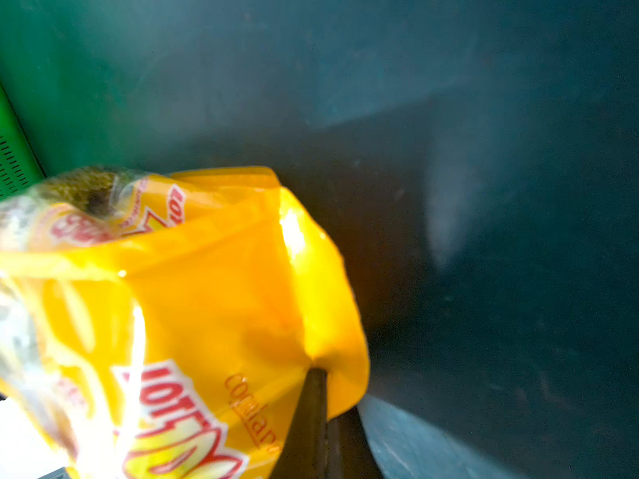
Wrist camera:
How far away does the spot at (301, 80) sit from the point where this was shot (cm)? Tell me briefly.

Relative to the camera, the spot at (301, 80) sits at a depth of 5.5 centimetres.

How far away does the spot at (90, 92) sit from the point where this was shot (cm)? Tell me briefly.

Relative to the camera, the spot at (90, 92) sits at a depth of 12.3 centimetres.

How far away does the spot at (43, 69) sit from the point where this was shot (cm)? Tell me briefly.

Relative to the camera, the spot at (43, 69) sits at a depth of 15.0 centimetres.

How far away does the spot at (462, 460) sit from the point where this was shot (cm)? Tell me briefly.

Relative to the camera, the spot at (462, 460) sits at a depth of 7.7 centimetres.

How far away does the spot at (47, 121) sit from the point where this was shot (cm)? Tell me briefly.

Relative to the camera, the spot at (47, 121) sits at a depth of 19.9 centimetres.

